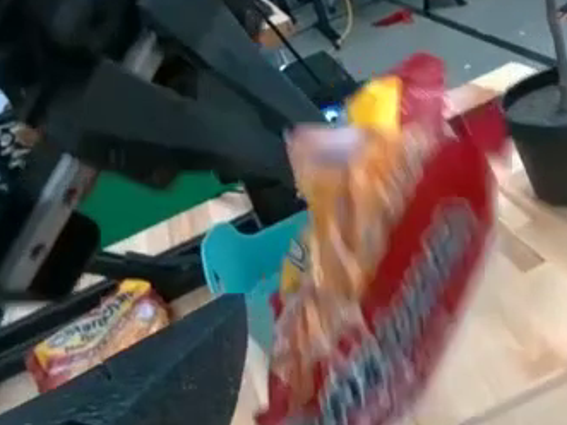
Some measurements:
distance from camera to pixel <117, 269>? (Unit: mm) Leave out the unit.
585
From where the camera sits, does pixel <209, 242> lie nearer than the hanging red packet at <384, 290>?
nope
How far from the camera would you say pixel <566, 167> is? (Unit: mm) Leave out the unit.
451
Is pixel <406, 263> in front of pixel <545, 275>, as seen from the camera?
yep
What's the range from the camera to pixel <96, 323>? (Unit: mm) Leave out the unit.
568
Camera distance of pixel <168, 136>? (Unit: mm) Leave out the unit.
166
